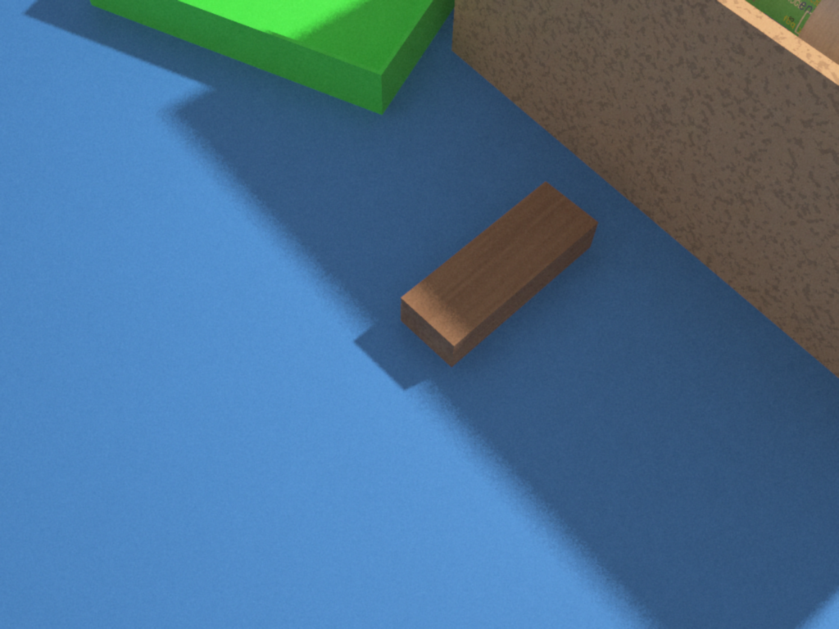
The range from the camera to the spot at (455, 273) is thirty-seven centimetres.
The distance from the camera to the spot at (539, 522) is thirty-four centimetres.
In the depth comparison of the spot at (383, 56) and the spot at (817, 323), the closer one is the spot at (817, 323).
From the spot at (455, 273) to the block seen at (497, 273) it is two centimetres.
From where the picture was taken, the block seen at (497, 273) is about thirty-eight centimetres away.
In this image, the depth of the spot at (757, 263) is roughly thirty-seven centimetres.
